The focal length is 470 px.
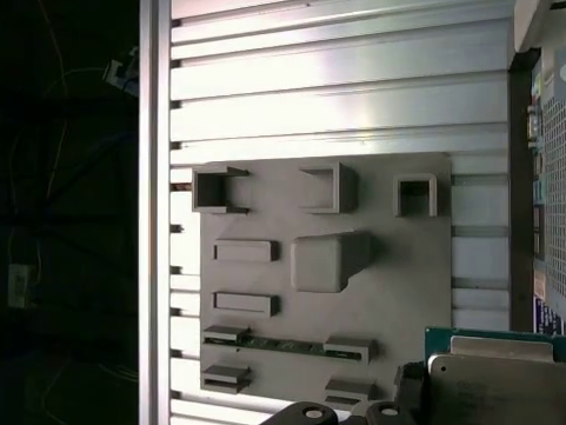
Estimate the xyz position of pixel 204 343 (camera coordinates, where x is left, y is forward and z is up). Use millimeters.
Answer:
(61, 362, -101)

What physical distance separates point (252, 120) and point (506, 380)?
0.29m

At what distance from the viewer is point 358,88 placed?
1.165ft

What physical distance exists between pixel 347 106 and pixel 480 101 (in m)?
0.10

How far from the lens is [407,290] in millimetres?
333

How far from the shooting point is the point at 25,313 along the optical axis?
150.7cm

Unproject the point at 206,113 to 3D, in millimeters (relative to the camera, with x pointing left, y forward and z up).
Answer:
(65, 397, 84)

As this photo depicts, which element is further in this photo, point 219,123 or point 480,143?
point 219,123

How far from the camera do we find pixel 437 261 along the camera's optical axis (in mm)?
326

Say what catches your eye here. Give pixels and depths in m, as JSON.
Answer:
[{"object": "ribbed table", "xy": [323, 71], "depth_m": 0.364}]

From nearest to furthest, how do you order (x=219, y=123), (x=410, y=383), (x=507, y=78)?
(x=410, y=383) < (x=507, y=78) < (x=219, y=123)

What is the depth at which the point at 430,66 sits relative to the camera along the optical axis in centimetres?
33.3

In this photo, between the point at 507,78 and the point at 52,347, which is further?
the point at 52,347

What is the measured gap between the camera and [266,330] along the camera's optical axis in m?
0.36

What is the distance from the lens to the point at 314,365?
34.6 cm

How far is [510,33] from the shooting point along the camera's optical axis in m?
0.30

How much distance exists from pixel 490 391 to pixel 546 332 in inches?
5.42

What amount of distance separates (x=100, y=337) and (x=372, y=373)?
4.133ft
